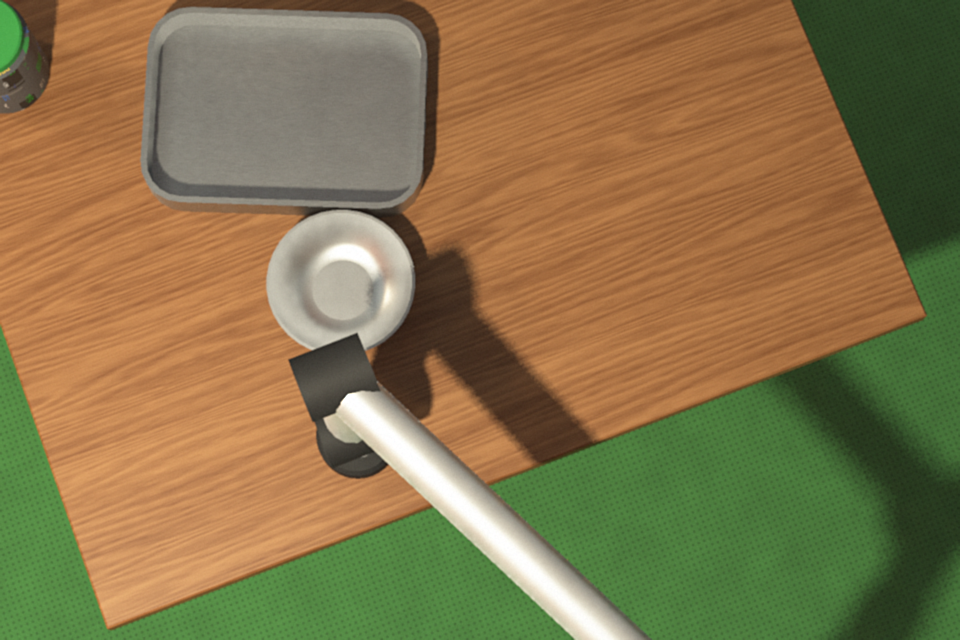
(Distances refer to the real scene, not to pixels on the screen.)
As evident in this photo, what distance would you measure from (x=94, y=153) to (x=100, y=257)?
0.365 ft

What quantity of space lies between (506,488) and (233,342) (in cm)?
75.2

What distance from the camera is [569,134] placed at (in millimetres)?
2360

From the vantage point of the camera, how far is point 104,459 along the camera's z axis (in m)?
2.29

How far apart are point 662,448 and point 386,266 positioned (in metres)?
0.79

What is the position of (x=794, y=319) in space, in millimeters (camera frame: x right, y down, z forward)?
(323, -1, 2323)

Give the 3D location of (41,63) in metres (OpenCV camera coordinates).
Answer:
(-0.451, -0.264, 2.323)

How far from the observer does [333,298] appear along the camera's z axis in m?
2.32

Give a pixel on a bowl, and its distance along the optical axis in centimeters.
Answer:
(340,280), 232.6 centimeters

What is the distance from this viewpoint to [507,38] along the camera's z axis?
237.9cm

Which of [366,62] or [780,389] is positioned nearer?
[366,62]

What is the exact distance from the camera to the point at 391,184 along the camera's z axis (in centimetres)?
234.6

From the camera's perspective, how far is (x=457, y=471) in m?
2.05

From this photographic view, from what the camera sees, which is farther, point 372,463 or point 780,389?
point 780,389

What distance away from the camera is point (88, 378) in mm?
2310

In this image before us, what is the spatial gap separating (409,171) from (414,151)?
0.02 metres

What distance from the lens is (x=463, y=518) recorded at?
204.8 cm
